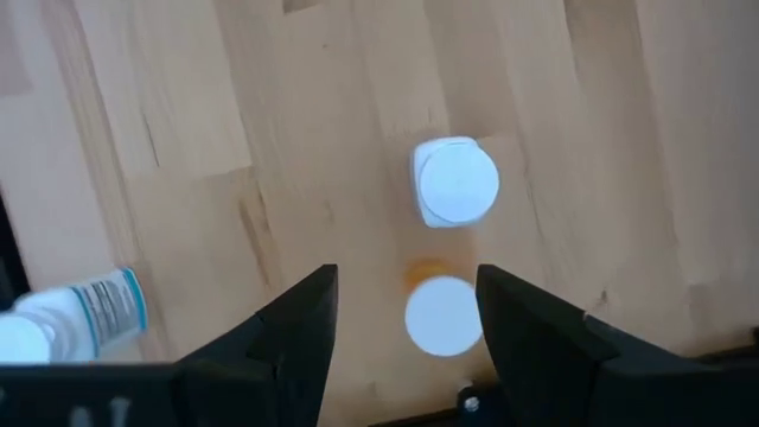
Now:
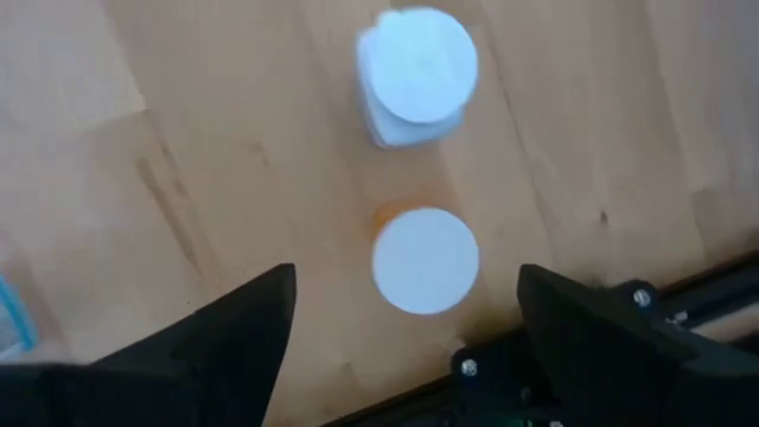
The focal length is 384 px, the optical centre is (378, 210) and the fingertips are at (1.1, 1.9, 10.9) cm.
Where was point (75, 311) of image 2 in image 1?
[175, 305]
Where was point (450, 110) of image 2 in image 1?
[474, 216]
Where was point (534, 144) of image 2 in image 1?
[549, 229]
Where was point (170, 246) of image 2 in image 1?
[251, 268]
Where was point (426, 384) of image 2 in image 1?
[433, 413]
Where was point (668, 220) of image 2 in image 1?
[663, 306]
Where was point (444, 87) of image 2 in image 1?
[471, 199]
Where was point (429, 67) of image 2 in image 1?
[463, 184]
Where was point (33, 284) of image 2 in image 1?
[151, 280]
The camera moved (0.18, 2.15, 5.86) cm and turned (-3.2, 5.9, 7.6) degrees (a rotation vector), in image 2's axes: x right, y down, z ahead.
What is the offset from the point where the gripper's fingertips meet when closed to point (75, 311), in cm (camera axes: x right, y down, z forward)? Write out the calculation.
In image 1: (175, 305)
Lens distortion: small
With the camera's turn undone = (175, 305) rotated by (3.2, -5.9, -7.6) degrees = (139, 317)
Parallax in x = 139 − 75 = 64 px
Pixels from centre = 139 − 378 = -239 px
Depth = (focal length × move right − pixels from centre × move ahead) ÷ parallax = (384 × 0.18 − (-239) × 5.86) ÷ 64 = (69.12 − (-1400.54)) ÷ 64 = 1469.66 ÷ 64 = 23.0 cm
Right of the camera ≈ -18.4 cm
Down from the camera ≈ 6.1 cm
From the fingertips = (right, down, depth) − fingertips = (-18.4, 6.1, 23.0) − (1.1, 1.9, 10.9) = (-19.5, 4.2, 12.1) cm
Between the fingers? no
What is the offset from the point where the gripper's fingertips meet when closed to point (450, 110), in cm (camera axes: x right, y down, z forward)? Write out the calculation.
In image 1: (474, 216)
Lens distortion: small
With the camera's turn undone = (474, 216) rotated by (3.2, -5.9, -7.6) degrees = (432, 185)
Parallax in y = 185 − 110 = 75 px
Pixels from centre = 185 − 210 = -25 px
Depth = (focal length × move down − pixels from centre × move ahead) ÷ parallax = (384 × 2.15 − (-25) × 5.86) ÷ 75 = (825.6 − (-146.5)) ÷ 75 = 972.1 ÷ 75 = 13.0 cm
Right of the camera = (x − centre x) × depth ÷ focal length = (450 − 378) × 13.0 ÷ 384 = 2.4 cm
Down from the camera = (y − centre y) × depth ÷ focal length = (110 − 210) × 13.0 ÷ 384 = -3.4 cm
From the fingertips = (right, down, depth) − fingertips = (2.4, -3.4, 13.0) − (1.1, 1.9, 10.9) = (1.3, -5.3, 2.1) cm
Between the fingers? no
